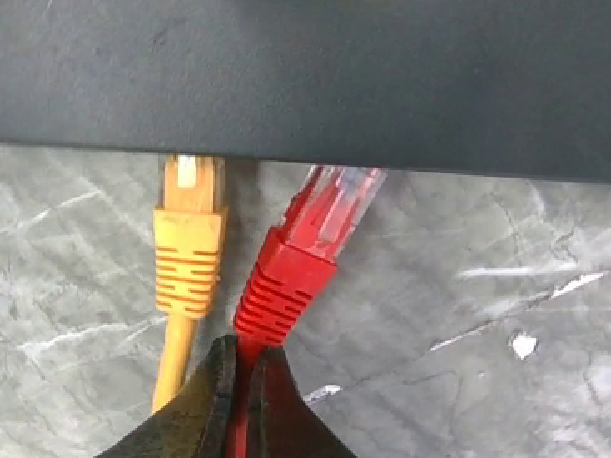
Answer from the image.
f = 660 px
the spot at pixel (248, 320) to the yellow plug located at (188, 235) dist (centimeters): 2.1
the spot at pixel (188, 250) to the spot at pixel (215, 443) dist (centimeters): 5.0
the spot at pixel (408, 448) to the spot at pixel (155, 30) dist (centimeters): 11.0
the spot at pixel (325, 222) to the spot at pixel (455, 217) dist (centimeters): 3.1
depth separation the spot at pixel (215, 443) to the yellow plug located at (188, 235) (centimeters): 4.1
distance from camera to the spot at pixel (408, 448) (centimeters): 15.6
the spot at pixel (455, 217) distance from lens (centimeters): 14.0
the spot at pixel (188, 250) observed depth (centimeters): 12.8
